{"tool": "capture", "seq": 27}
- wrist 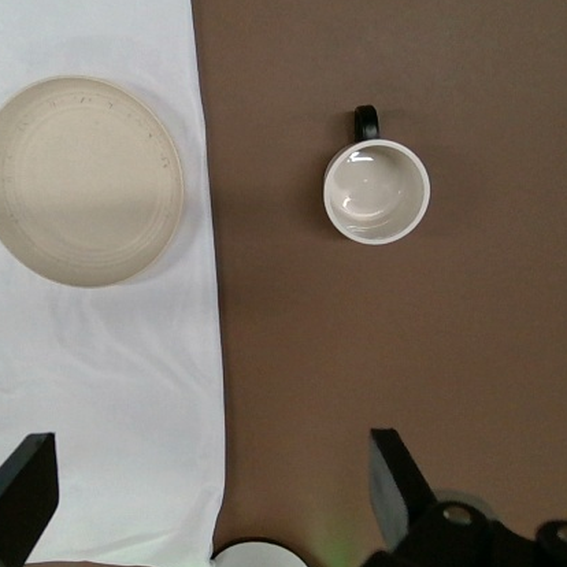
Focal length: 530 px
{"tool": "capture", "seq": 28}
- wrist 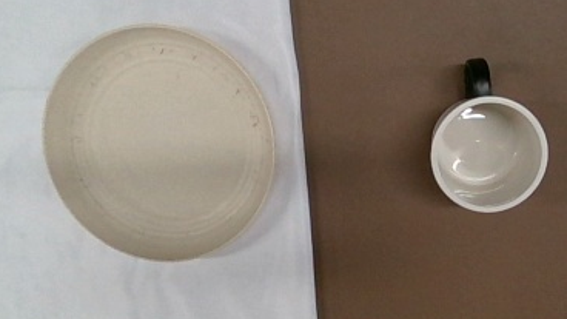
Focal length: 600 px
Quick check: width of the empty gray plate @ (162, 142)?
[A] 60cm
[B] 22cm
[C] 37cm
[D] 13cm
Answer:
B
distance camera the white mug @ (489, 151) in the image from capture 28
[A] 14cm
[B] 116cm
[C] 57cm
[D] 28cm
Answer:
C
